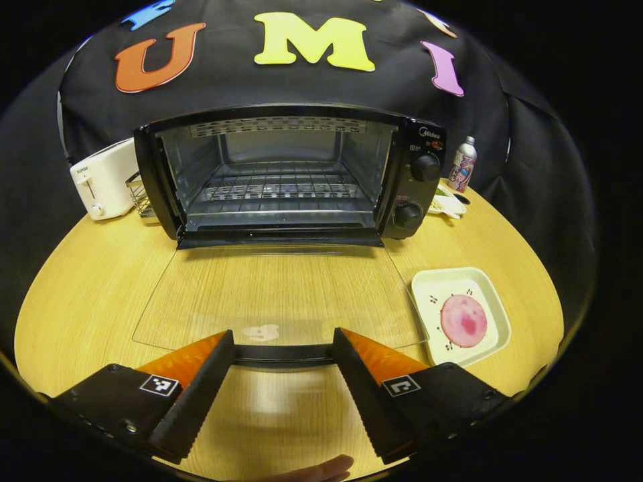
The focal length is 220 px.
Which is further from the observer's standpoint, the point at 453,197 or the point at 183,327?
the point at 453,197

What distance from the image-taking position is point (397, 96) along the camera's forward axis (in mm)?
452

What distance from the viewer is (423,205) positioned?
242 millimetres

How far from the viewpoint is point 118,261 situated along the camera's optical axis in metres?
0.213

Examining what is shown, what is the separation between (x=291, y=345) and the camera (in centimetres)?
17.5

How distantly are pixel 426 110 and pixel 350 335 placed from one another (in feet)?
2.340

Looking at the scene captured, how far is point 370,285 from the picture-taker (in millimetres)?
242

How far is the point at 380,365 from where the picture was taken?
0.305 ft

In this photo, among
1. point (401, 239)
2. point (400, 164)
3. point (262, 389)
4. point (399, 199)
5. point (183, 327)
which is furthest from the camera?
point (401, 239)

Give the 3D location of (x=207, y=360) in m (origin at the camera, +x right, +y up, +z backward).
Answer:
(-0.060, -0.076, -0.089)

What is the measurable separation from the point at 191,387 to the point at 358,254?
24.8cm

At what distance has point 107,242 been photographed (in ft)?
0.774

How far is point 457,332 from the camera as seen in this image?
0.191 metres

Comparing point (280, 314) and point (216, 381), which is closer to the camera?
point (216, 381)

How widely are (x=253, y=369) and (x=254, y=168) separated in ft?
1.209

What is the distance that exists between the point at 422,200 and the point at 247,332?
0.830ft

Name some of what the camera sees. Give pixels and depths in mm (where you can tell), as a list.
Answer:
- food (463,320)
- table (82,294)
- plate (490,302)
- oven (289,177): 349 mm
- bottle (461,164)
- toaster (104,180)

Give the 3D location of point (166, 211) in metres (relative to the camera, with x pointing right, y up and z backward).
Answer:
(-0.178, 0.040, -0.199)
